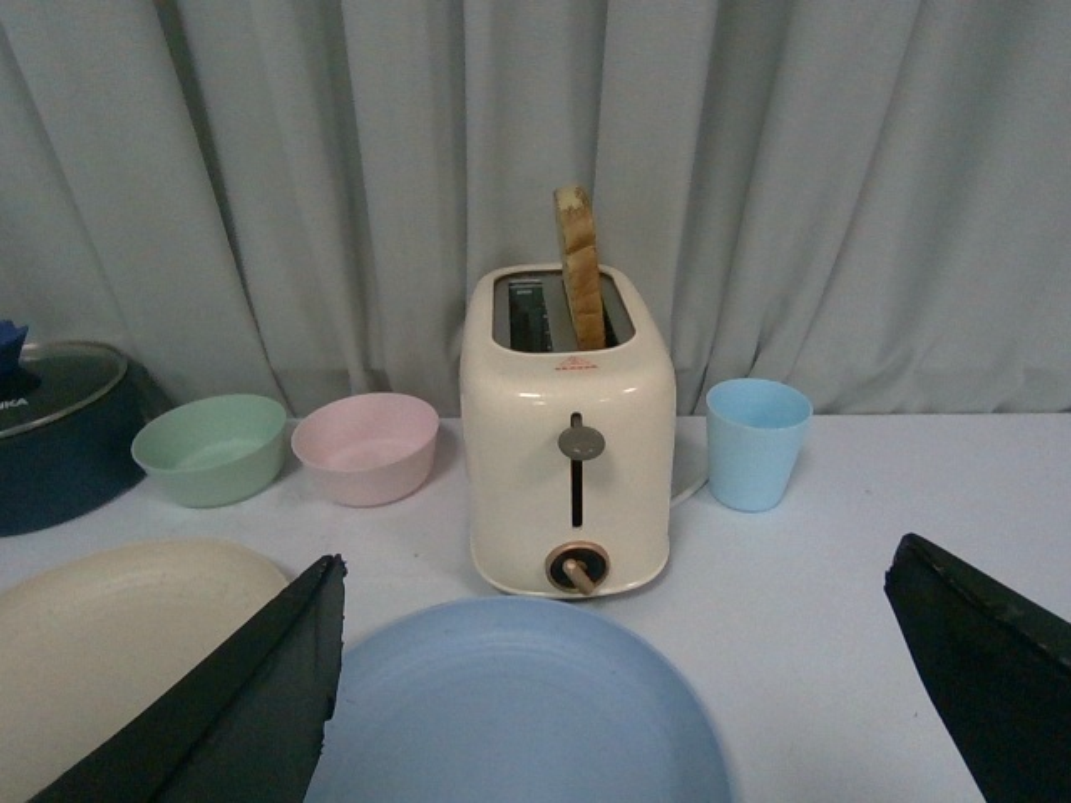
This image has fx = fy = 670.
To slide the blue cup located at 757,450 to the horizontal centre of the photo, which way should it move, right or left?
A) right
B) left
=> B
Which way does the cream-beige plate located at 102,631 travel if it's shoved outward, away from the photo's middle, left or right?
A) right
B) left
=> B
